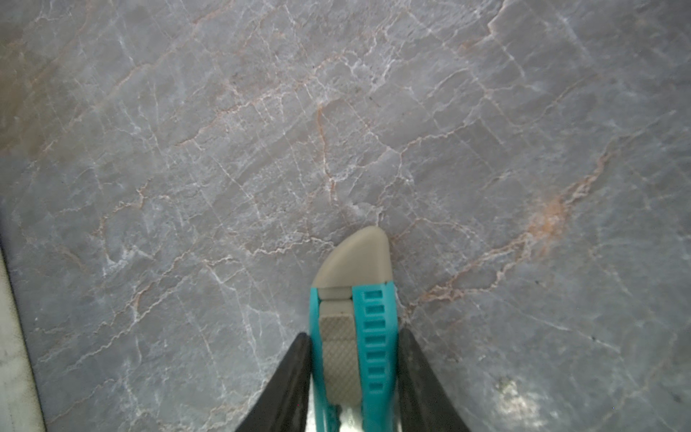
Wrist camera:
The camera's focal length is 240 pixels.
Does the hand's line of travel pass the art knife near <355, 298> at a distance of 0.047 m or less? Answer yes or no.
yes
